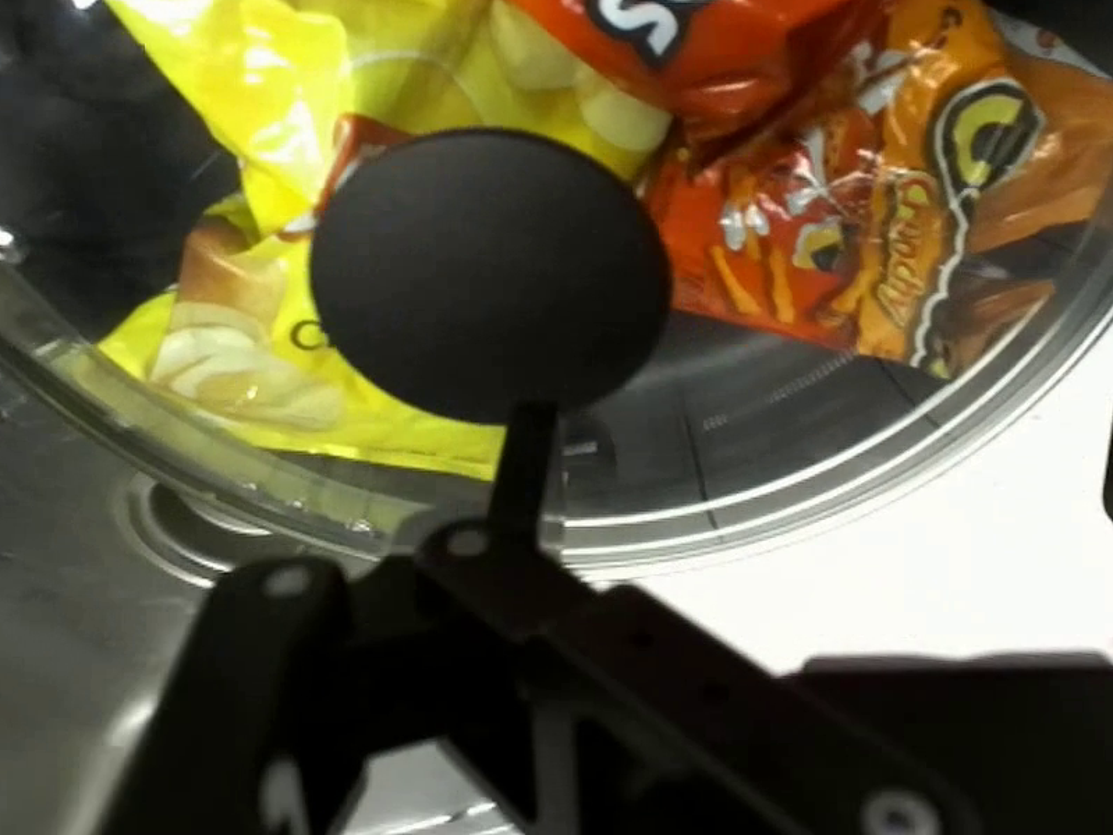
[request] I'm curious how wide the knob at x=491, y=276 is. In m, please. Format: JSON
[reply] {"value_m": 0.058}
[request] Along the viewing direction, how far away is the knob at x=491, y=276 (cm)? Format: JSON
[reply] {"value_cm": 16.3}
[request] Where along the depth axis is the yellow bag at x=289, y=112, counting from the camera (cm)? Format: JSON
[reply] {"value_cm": 21.0}
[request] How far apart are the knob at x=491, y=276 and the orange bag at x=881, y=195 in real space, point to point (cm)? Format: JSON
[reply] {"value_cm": 9.4}
